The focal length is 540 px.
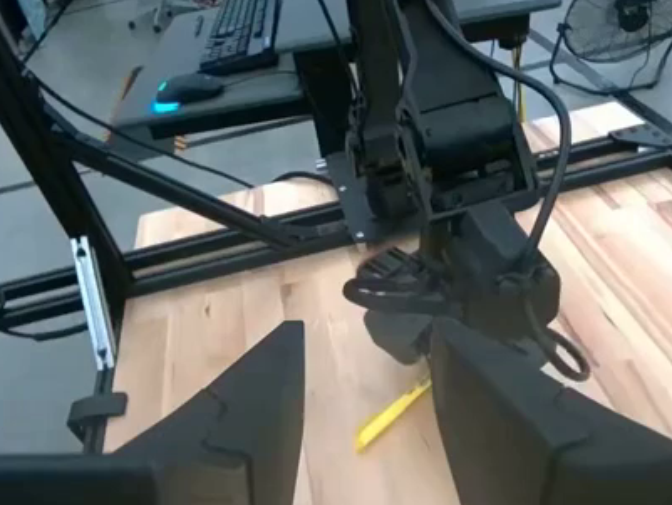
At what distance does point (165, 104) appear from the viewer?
0.95 metres

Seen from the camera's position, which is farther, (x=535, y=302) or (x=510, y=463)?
(x=535, y=302)

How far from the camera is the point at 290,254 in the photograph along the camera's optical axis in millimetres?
692

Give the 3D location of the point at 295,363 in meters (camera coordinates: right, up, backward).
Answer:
(-0.006, -0.017, -0.085)

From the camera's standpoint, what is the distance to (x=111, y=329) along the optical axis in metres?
0.62

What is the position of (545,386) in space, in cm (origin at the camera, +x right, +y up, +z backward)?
(2.9, -1.9, -7.6)

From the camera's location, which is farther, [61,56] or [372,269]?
[61,56]

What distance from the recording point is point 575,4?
2.40m

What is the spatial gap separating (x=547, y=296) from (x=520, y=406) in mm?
300

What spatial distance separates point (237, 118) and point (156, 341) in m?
0.47

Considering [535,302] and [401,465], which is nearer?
[535,302]

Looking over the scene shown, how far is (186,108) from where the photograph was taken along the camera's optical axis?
0.94 meters

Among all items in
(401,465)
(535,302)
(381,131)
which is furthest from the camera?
(381,131)

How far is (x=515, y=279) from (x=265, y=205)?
1.667 feet

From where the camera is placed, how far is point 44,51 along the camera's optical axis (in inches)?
167.55

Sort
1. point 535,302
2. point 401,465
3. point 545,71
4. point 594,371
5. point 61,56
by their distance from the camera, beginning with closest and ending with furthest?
point 535,302 → point 401,465 → point 594,371 → point 545,71 → point 61,56

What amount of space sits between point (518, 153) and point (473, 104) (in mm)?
45

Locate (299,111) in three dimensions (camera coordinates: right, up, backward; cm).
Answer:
(-6.5, 24.7, -95.0)

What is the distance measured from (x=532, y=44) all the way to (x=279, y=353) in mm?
3380

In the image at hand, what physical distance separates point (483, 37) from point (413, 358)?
2.190ft

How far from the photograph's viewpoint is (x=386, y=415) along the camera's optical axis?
0.50 m

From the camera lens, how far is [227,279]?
2.249 feet

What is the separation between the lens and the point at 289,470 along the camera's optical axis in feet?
0.26
